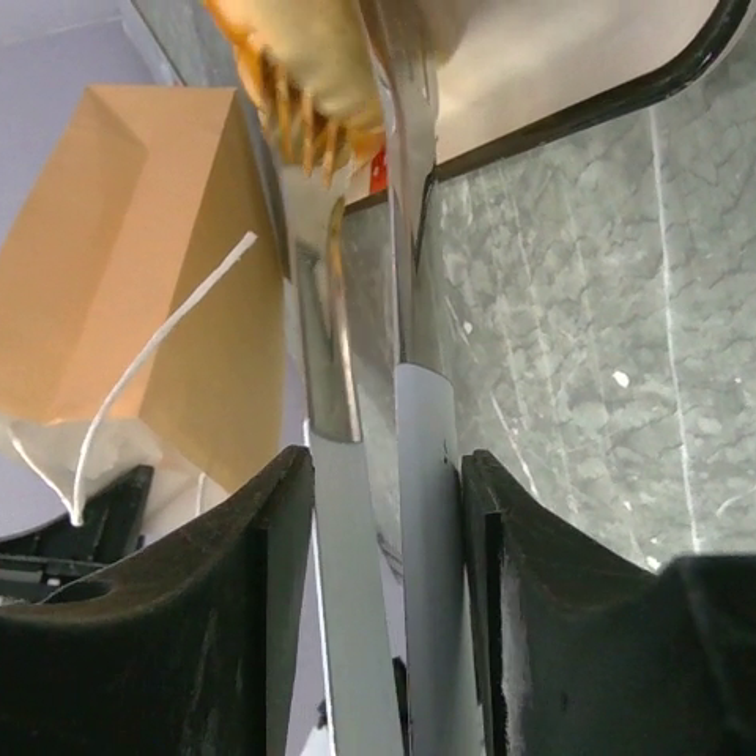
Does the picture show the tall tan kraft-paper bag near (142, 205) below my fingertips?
no
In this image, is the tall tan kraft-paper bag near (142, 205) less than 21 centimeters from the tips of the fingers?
no
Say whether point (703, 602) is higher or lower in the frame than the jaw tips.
lower
